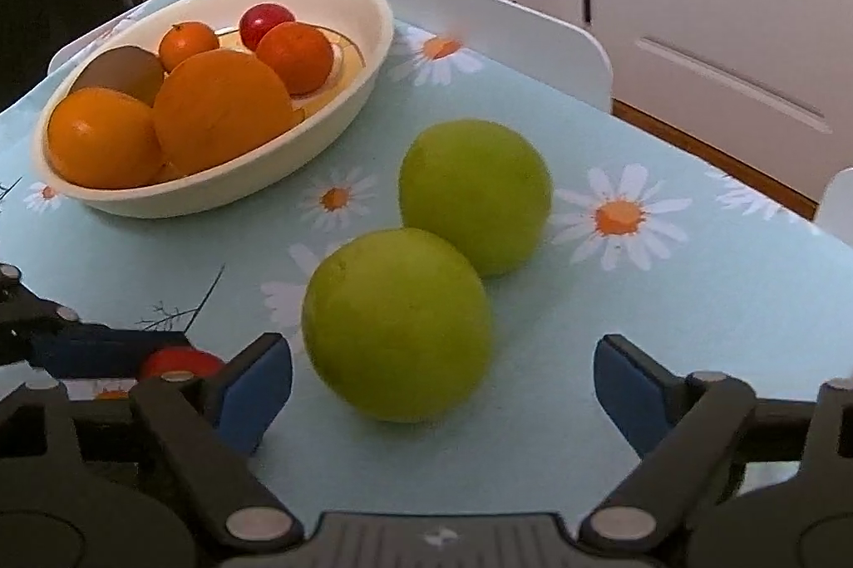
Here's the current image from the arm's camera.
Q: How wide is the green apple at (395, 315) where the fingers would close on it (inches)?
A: 2.1 inches.
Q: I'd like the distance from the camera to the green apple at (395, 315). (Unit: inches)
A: 6.2 inches.
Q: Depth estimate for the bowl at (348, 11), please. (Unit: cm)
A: 33.7 centimetres.
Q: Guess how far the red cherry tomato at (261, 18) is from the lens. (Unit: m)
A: 0.332 metres.
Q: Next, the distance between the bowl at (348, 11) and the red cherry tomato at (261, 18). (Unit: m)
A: 0.050 metres.
